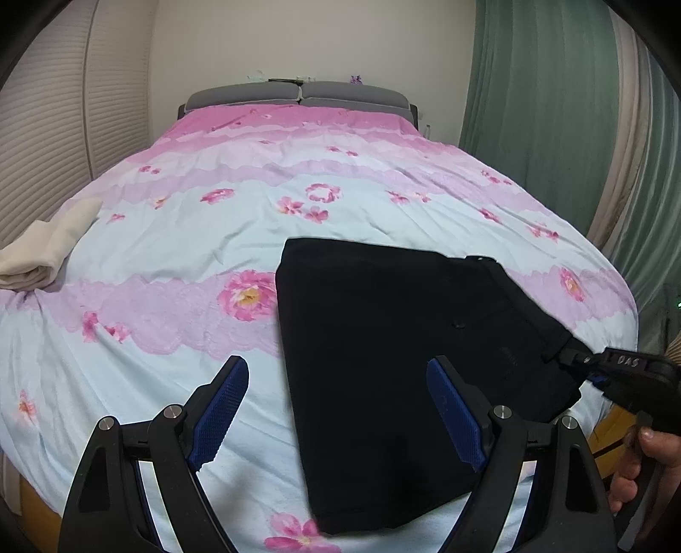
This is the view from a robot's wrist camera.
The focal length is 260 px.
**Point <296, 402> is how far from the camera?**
Approx. 16.9cm

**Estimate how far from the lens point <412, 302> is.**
Approx. 24.8cm

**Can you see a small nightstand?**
No

